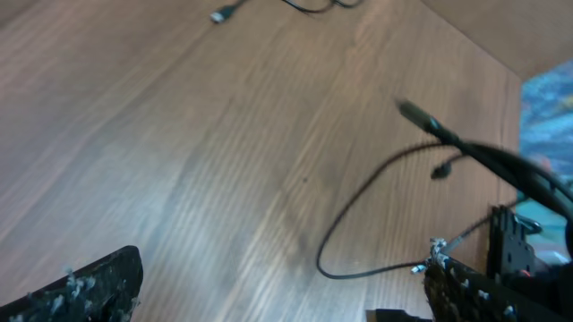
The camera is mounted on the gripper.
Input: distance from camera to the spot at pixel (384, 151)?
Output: About 479 millimetres.
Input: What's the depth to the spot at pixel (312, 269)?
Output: About 369 millimetres.
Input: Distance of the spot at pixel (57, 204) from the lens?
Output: About 297 millimetres.
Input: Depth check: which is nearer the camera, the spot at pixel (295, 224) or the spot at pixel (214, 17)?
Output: The spot at pixel (295, 224).
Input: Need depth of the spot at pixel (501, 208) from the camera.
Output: About 510 millimetres.
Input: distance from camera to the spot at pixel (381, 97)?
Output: About 521 millimetres.
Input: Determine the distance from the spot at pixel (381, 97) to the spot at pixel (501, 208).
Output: About 290 millimetres.
